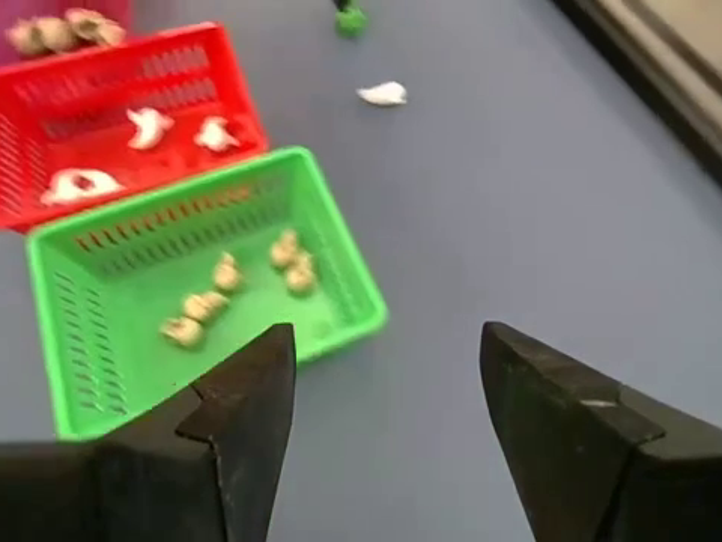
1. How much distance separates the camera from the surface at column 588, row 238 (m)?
0.318 metres
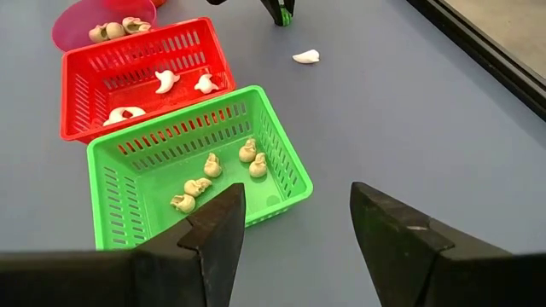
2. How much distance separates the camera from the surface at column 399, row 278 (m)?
0.073 metres
